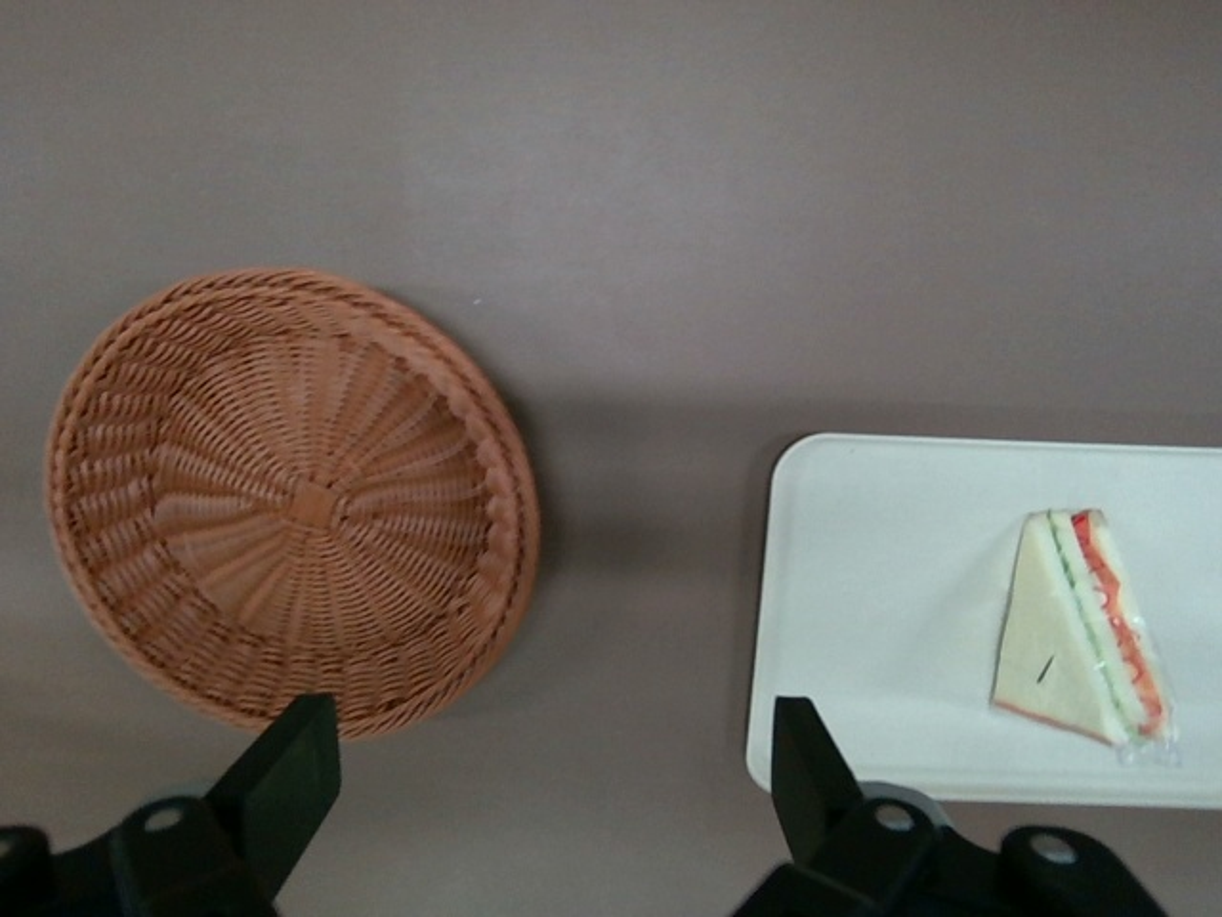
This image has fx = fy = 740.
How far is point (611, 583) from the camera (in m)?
0.50
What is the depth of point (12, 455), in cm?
48.2
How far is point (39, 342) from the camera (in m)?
0.47
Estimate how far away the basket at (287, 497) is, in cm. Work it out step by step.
Real size ~ 28.9 cm
Edges: (46, 474), (539, 525)
Size in pixels = sqrt((539 - 46)**2 + (525 - 474)**2) = 496 px
Depth = focal length * real size / size in pixels = 740 * 28.9 / 496 = 43.1 cm
